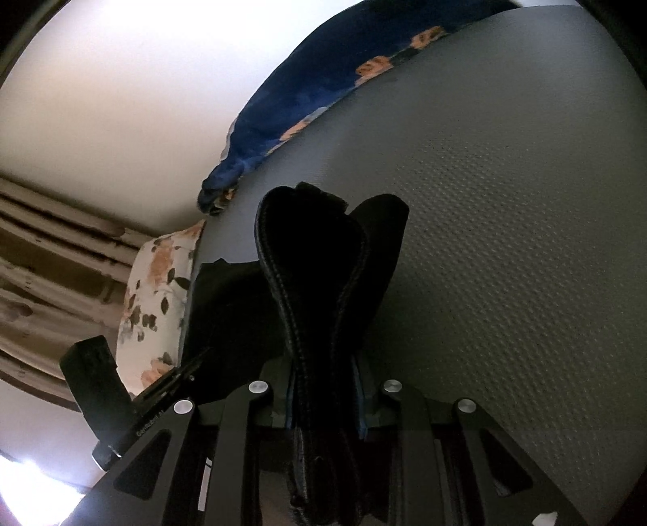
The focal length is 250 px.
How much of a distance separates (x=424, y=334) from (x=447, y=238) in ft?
0.23

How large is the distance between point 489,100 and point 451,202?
12.3 centimetres

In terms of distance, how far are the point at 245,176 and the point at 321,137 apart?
292 mm

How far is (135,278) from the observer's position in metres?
0.78

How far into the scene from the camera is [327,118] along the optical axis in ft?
1.16

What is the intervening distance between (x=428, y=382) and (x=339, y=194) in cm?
21.4

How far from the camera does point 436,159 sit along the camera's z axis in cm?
18.7

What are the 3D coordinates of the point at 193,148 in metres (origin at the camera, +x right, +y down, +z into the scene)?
(-0.354, -0.348, 0.565)

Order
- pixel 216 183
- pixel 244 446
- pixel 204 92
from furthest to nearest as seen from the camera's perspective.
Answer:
pixel 216 183 → pixel 204 92 → pixel 244 446

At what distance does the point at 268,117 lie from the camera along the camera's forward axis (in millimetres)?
376

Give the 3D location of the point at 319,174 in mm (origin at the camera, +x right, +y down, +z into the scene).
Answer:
(-3, -133, 318)

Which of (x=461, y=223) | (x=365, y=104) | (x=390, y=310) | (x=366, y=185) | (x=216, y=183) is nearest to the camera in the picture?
(x=461, y=223)

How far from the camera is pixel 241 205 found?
1.715 ft

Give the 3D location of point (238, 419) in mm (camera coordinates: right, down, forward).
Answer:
(-25, 44, 63)

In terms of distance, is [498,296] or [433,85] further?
[433,85]

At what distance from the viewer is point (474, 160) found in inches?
6.26

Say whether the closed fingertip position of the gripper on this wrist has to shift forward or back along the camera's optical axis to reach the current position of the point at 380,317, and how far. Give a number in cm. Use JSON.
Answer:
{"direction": "forward", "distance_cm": 5.9}

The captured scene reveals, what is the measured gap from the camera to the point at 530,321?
0.350 feet

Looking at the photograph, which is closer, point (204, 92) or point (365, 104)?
point (365, 104)

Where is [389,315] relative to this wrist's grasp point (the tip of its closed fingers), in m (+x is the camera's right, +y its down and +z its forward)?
(0.050, -0.005, 0.054)

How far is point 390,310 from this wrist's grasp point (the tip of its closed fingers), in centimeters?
7.5

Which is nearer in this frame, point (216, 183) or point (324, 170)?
point (324, 170)

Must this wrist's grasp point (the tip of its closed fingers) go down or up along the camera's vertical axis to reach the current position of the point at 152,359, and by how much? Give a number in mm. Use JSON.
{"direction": "down", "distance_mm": 234}

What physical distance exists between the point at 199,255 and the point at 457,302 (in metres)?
0.72

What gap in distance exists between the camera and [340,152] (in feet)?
0.97

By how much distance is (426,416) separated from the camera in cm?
6.3

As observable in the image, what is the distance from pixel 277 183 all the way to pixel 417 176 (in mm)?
274
